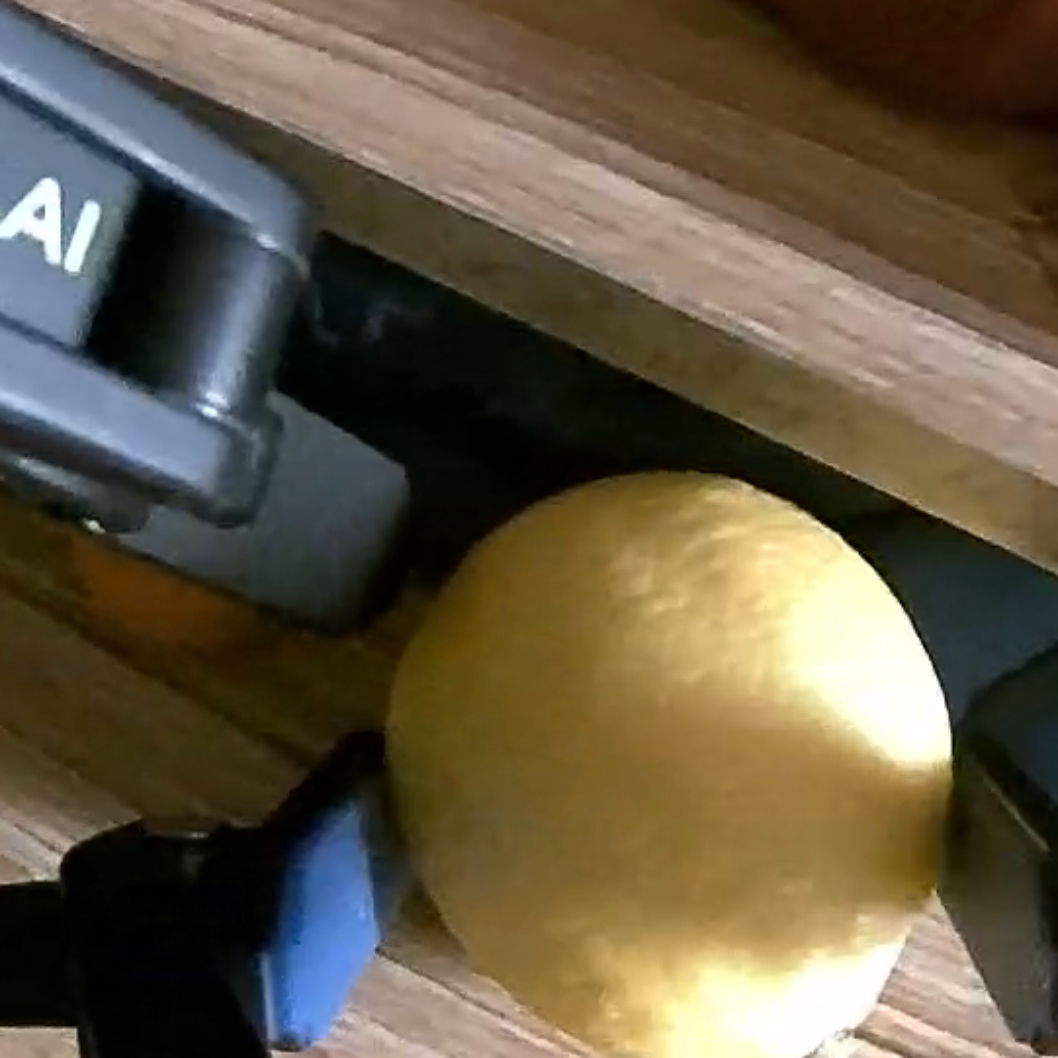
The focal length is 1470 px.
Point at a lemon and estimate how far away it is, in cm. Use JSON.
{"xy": [671, 722], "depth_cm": 11.6}
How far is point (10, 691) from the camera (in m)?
0.165
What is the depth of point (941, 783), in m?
0.123
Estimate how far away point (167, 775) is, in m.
0.163
